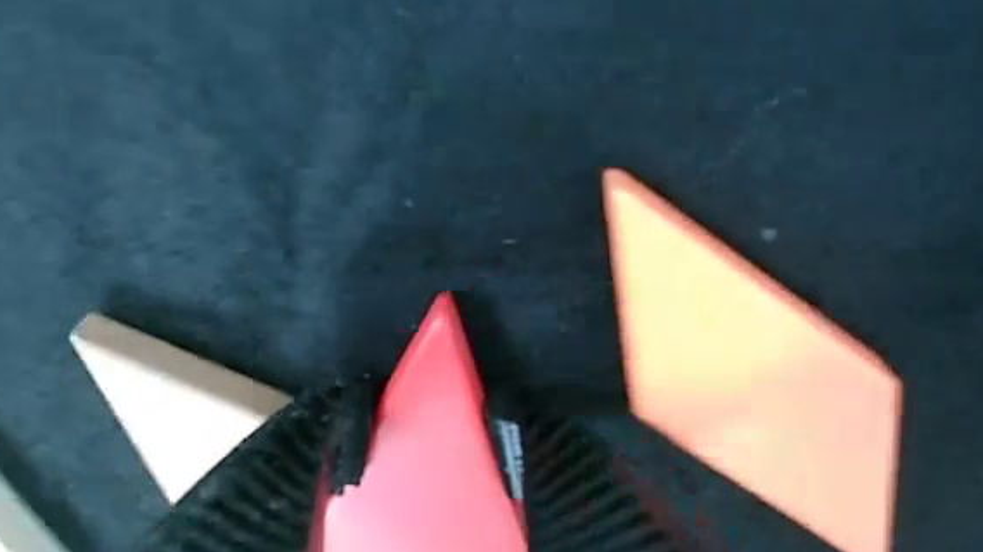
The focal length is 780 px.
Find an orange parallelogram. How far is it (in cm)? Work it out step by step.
Location: (757, 383)
Endpoints: (688, 450), (798, 299)
Apparent size = sqrt((798 - 688)**2 + (450 - 299)**2) = 187 px
Physical size ~ 2.7 cm
Depth = focal length * physical size / apparent size = 780 * 2.7 / 187 = 11.3 cm
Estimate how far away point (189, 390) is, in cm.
11.2
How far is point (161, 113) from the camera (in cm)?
10.0
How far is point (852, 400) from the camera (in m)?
0.108
